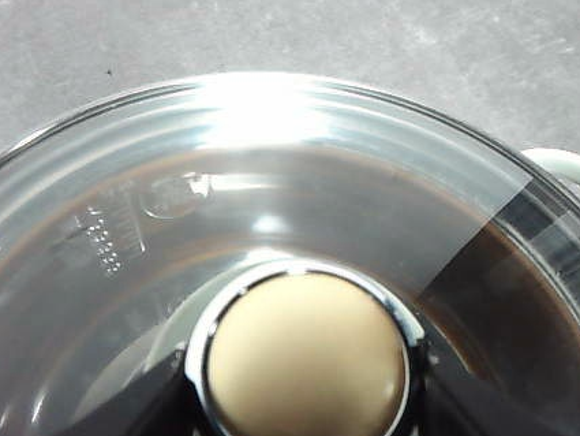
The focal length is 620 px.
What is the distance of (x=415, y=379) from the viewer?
0.380 feet

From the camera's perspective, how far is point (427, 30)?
435mm

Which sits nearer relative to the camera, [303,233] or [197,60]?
[303,233]

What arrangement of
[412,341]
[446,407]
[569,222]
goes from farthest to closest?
[569,222], [412,341], [446,407]

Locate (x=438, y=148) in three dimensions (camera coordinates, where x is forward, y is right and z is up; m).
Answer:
(0.218, 0.052, 0.024)

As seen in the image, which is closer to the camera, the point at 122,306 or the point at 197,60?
the point at 122,306

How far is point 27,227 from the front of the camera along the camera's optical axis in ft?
0.664

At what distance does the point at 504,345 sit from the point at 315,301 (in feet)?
0.441

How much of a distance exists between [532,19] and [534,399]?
320mm

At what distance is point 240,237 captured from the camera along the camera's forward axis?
0.234 m

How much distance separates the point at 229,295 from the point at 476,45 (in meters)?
0.366

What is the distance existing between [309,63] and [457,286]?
0.751ft

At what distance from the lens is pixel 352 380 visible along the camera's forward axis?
0.365 ft

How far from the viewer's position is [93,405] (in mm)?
226

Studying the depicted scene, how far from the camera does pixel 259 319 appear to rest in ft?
0.382

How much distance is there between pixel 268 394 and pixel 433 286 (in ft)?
0.451

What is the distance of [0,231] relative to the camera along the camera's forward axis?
19.7 cm

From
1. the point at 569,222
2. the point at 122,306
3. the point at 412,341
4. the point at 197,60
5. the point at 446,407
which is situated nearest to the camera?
the point at 446,407

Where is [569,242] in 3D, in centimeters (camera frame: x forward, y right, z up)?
(20.7, 9.4, -0.8)

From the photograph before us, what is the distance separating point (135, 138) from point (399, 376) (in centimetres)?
13.5

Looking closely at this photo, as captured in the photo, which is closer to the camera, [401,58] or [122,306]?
[122,306]

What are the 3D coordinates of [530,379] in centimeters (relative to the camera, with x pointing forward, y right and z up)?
(22.0, 8.7, -5.8)

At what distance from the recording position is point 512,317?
0.727 ft
